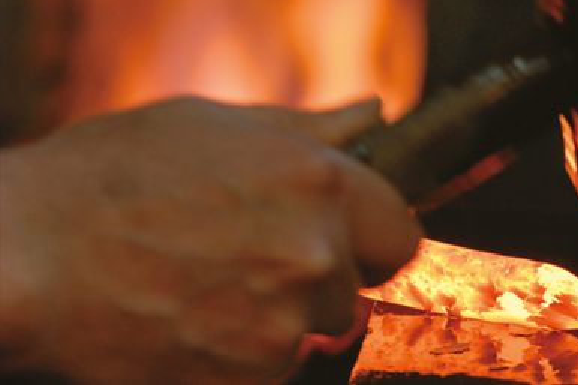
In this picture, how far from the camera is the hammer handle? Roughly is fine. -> 62 centimetres.
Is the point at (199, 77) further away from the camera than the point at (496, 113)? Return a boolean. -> True
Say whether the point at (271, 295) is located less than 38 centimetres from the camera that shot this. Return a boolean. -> False
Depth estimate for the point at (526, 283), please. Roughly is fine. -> 68 centimetres.
